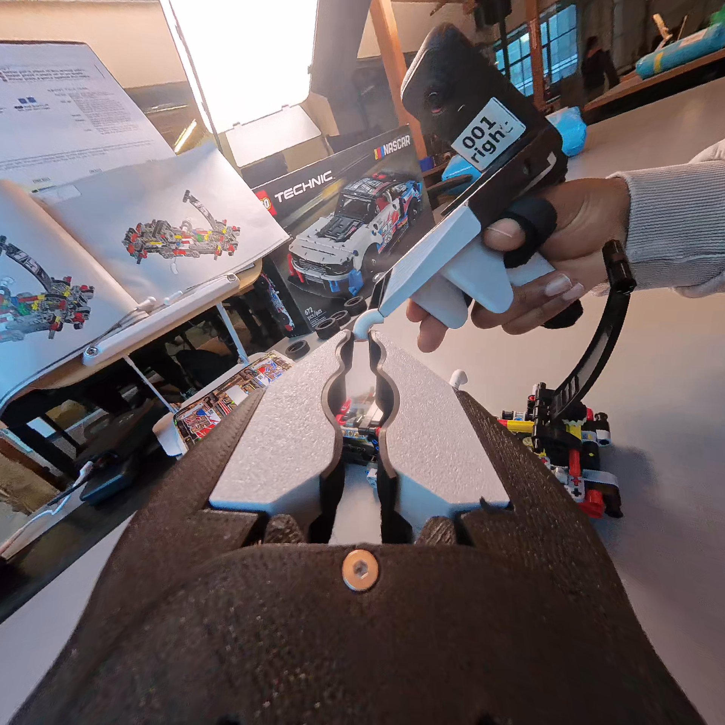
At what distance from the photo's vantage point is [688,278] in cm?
18.8

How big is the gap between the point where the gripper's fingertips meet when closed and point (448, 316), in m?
0.07

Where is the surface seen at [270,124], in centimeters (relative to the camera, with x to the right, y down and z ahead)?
(-17.7, -45.8, 58.7)

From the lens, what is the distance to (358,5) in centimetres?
43.3

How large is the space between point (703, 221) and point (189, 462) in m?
0.27

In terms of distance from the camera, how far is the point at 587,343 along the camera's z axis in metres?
0.30

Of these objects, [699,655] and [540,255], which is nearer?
[699,655]

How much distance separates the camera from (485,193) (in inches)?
5.78

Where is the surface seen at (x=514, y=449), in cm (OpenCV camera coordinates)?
(3.9, 2.2, 7.7)

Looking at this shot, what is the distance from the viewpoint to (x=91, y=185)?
396mm

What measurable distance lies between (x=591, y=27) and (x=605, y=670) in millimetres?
6974

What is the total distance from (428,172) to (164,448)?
113.79 inches

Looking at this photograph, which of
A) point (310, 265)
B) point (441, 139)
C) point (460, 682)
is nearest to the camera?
point (460, 682)

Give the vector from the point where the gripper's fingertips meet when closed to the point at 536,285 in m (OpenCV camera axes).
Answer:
(0.108, -0.034, 0.036)

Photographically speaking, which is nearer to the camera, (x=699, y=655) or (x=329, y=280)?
(x=699, y=655)

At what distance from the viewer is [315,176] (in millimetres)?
536

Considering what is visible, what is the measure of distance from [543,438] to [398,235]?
1.888 feet

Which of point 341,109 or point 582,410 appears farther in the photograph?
point 341,109

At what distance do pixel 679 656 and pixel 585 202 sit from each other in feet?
0.72

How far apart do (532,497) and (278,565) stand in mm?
53

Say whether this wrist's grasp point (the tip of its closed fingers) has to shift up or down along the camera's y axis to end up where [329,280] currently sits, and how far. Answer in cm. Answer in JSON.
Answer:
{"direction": "up", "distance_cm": 14.6}

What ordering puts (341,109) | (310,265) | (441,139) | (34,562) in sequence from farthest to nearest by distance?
(341,109)
(310,265)
(34,562)
(441,139)

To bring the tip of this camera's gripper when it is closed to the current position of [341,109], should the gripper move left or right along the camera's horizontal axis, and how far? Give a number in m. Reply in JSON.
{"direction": "left", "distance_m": 0.041}

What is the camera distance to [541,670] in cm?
4.0

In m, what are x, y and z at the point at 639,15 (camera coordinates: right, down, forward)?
(3.479, -4.355, 3.816)

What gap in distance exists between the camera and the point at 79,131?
421 millimetres

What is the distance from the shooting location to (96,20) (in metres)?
2.43
